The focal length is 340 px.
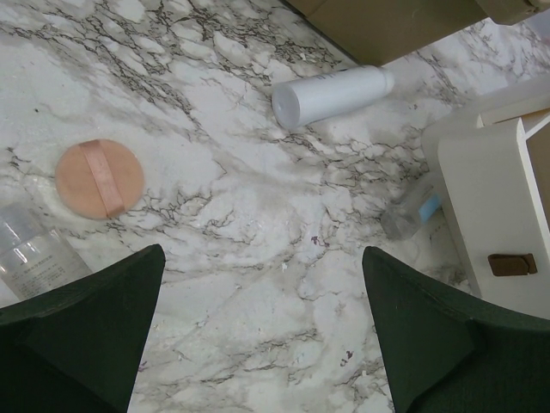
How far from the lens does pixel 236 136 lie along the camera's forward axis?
0.317 m

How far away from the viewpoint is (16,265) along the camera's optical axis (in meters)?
0.199

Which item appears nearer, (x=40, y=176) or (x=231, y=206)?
(x=40, y=176)

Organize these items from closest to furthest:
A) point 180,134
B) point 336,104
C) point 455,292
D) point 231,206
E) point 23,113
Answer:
point 455,292, point 23,113, point 180,134, point 231,206, point 336,104

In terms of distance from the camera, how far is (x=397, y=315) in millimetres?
108

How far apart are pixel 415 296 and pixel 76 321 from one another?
9.1 cm

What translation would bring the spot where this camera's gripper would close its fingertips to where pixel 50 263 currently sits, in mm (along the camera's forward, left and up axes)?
(57, 134, -14)

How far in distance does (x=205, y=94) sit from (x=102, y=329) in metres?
0.250

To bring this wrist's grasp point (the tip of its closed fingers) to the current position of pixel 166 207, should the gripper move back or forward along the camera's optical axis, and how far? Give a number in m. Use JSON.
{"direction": "forward", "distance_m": 0.132}

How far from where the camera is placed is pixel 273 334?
1.071 feet

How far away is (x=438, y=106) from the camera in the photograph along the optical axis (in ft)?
1.577

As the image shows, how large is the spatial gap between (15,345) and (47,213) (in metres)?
0.209

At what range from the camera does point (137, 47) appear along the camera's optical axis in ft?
0.904

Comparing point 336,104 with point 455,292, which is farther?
point 336,104

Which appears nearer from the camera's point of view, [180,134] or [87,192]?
[87,192]

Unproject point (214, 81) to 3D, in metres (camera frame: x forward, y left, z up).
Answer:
(0.309, 0.058, 0.119)

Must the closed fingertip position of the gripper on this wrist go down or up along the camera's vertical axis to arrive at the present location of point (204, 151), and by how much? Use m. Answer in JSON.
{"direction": "up", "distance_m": 0.072}

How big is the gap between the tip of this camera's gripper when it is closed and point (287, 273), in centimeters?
19.5

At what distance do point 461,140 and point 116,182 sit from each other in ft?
1.030

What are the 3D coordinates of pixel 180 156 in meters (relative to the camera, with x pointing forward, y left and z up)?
(0.289, 0.084, 0.047)

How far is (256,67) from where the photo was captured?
0.332 m

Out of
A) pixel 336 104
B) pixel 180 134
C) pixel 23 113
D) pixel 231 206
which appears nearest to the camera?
pixel 23 113

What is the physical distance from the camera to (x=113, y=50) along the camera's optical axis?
0.266 m

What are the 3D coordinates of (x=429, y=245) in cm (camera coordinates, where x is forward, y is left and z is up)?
(45.3, -20.5, -4.7)

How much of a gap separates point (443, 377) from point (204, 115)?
0.908 feet

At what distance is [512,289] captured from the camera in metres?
0.343

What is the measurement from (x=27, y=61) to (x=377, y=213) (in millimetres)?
361
